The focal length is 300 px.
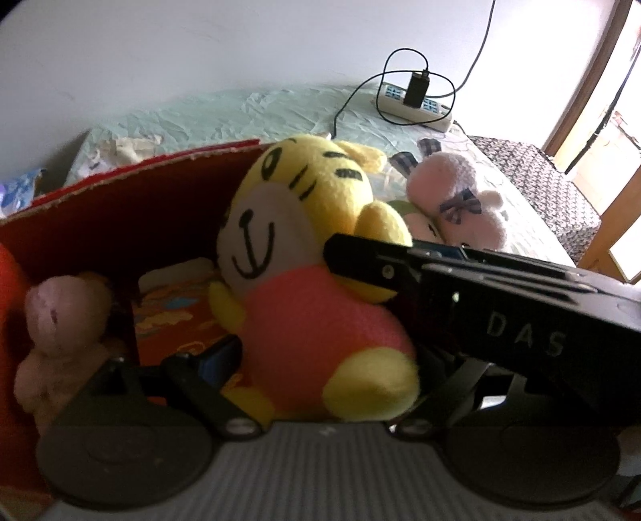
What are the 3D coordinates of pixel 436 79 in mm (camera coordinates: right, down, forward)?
(278, -492, 637)

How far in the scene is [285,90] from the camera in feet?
1.741

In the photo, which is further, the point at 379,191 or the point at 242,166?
the point at 379,191

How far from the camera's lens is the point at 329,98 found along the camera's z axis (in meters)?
0.534

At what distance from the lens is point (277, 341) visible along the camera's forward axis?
123mm

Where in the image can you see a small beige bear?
[61,320]

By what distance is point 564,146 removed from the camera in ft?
3.344

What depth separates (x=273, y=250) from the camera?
0.138 metres

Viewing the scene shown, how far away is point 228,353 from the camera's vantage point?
0.395ft

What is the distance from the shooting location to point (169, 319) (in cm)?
19.0

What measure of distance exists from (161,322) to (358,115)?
48.8 centimetres

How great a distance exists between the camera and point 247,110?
18.27 inches

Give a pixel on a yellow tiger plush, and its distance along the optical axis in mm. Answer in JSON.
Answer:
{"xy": [305, 248], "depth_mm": 132}

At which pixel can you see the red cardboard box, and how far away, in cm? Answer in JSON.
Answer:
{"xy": [119, 208], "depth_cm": 17.1}

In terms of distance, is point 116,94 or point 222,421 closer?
point 222,421

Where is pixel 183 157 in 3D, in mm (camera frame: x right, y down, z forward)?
(-96, -72, 171)

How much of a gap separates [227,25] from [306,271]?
0.521 meters

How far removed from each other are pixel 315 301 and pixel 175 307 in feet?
0.427

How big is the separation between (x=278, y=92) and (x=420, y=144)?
0.356 metres
